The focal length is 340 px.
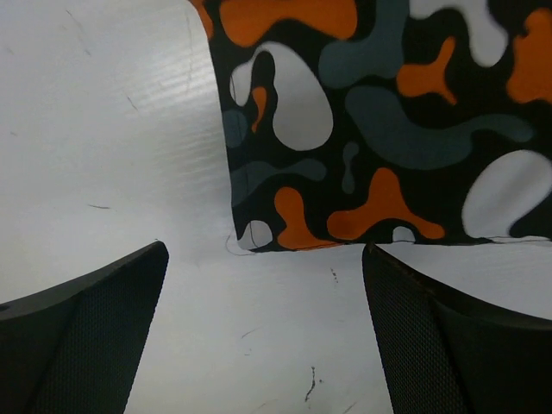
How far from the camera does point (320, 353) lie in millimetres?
240

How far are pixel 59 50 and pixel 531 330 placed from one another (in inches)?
8.34

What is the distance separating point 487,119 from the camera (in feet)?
0.495

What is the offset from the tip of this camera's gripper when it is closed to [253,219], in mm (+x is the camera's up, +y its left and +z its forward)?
(11, 7, 43)

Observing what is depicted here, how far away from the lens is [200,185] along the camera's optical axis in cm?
19.2

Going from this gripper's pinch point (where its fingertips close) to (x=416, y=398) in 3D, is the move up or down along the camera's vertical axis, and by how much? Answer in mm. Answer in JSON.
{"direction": "down", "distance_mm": 34}

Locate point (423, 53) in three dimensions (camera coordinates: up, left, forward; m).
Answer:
(0.069, -0.065, 0.147)

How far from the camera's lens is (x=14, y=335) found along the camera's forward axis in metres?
0.063

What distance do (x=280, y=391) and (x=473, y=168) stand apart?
210mm

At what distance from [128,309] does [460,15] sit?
0.566 feet

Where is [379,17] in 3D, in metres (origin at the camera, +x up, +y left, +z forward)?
(0.084, -0.045, 0.146)

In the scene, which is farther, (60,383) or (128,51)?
(128,51)

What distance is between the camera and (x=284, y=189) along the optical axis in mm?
181

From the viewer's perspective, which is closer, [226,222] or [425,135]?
[425,135]

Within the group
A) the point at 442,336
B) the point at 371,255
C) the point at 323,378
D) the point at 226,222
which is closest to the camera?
the point at 442,336

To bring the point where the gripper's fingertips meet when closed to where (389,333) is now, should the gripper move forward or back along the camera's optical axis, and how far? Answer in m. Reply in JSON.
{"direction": "back", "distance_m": 0.038}

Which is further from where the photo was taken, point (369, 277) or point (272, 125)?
point (272, 125)

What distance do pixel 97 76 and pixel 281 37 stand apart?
0.315ft

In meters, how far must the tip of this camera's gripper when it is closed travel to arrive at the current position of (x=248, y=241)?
0.051

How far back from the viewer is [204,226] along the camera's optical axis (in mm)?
203

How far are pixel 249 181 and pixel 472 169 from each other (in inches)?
4.32

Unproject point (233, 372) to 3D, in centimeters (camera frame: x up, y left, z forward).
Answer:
(-12.3, 3.3, 25.6)

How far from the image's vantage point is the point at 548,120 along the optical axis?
5.73 inches

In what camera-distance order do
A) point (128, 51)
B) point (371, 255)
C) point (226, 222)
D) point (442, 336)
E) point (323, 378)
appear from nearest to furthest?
point (442, 336) → point (371, 255) → point (128, 51) → point (226, 222) → point (323, 378)

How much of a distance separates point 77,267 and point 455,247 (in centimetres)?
24.0

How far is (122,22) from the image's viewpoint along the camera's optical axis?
15.9 cm

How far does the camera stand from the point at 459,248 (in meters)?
0.194
